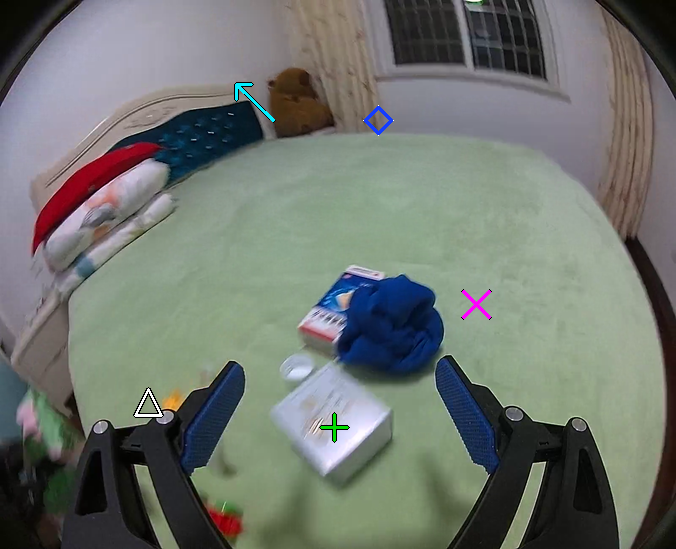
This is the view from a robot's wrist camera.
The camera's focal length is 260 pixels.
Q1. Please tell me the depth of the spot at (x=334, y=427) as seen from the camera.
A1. 132 mm

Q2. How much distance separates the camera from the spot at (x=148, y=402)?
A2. 214 mm

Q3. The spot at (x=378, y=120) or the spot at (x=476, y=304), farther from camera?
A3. the spot at (x=378, y=120)

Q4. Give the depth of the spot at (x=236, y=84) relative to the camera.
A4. 1309 mm

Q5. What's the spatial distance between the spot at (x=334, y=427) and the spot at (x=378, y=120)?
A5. 2073 mm

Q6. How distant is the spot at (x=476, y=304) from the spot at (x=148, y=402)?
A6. 378 mm

